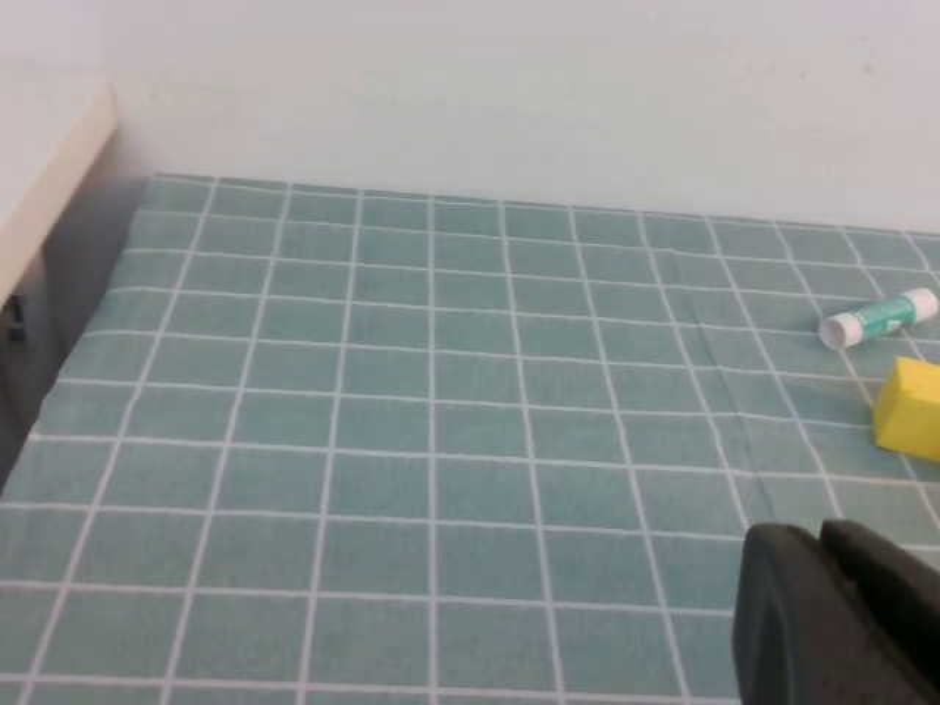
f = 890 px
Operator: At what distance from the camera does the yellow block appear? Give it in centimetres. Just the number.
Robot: 43.6
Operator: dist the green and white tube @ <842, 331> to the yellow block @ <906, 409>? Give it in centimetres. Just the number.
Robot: 8.0
